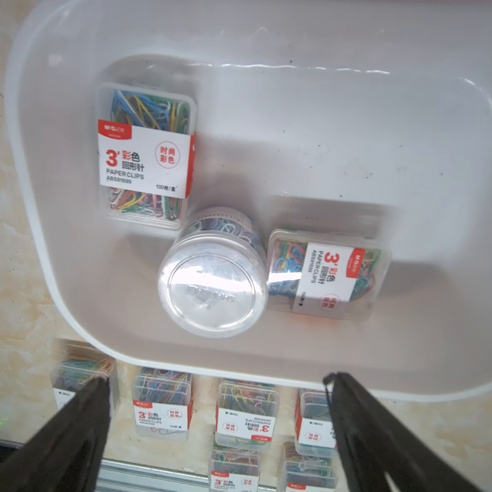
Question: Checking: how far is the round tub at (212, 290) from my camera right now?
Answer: about 151 millimetres

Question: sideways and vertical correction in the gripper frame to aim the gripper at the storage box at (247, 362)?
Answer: right: 17 millimetres, down: 39 millimetres

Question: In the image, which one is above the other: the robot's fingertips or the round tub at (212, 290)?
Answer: the round tub at (212, 290)

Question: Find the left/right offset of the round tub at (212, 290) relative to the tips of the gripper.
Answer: left: 3 millimetres

